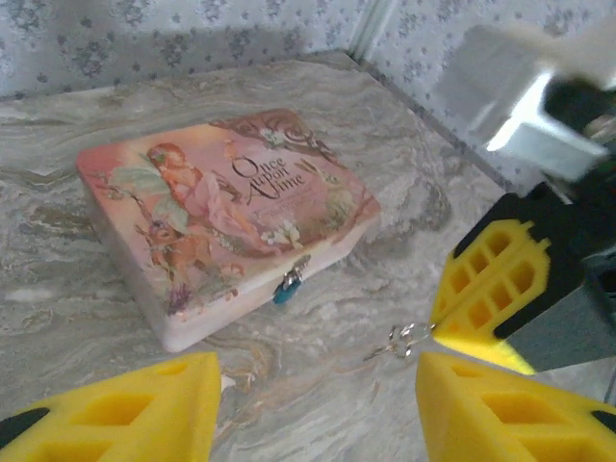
### Does reaching the tiny blue padlock located at 286,290 mean moving the hand left or right?
Left.

### Can you see if the pink floral box located at 226,206 is left of the fingertips? Answer yes or no.
Yes.

### How deep is the pink floral box located at 226,206 relative to the fingertips, in the gripper's pointing direction (meters)?
0.244 meters.

### Ignoring left-right and up-down, how far ahead of the fingers along the approach axis is the tiny blue padlock located at 286,290 (meters)?
0.231 meters.

